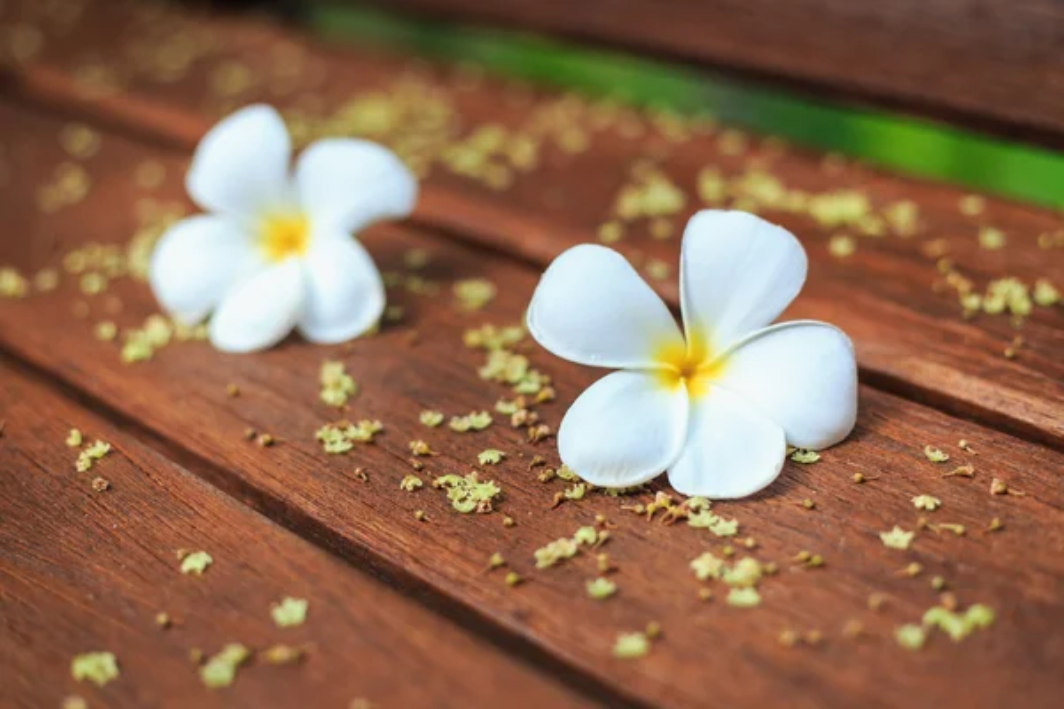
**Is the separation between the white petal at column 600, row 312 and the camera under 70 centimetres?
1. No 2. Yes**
2

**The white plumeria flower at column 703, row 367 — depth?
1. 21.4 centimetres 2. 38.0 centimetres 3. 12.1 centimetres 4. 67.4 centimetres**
2

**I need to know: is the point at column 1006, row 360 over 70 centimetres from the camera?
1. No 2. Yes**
1

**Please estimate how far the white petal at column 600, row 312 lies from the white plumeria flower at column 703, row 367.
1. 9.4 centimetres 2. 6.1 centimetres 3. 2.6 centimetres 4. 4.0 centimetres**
3

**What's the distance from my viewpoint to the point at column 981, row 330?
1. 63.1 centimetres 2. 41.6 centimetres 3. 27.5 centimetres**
2

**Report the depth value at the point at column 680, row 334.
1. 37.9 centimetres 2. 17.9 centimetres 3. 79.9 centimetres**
1

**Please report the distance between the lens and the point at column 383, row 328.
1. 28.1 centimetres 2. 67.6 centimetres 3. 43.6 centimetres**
3

